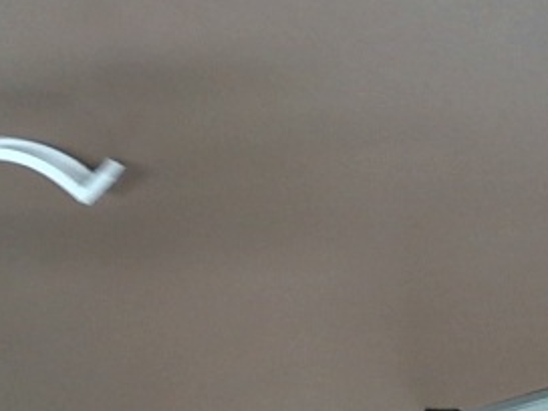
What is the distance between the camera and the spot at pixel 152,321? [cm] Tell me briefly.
Seen from the camera, the spot at pixel 152,321 lies at a depth of 52.3 cm.
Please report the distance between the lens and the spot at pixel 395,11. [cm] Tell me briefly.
From the viewpoint of this photo, the spot at pixel 395,11 is 45.9 cm away.
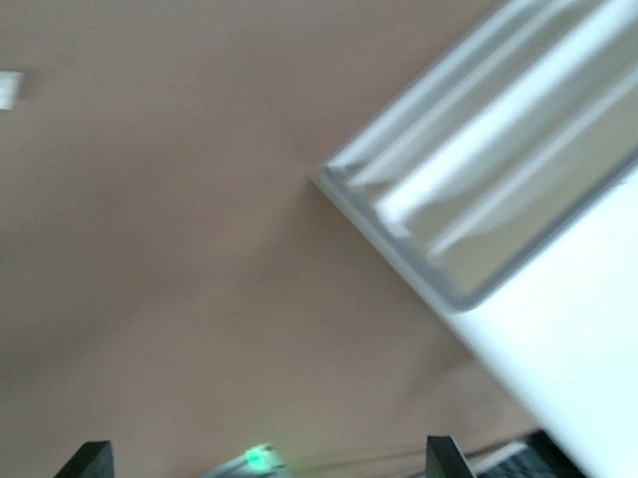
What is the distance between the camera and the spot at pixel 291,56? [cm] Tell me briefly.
Seen from the camera, the spot at pixel 291,56 lies at a depth of 47.5 cm.
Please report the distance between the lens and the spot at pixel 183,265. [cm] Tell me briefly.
From the viewpoint of this photo, the spot at pixel 183,265 is 52.1 cm away.
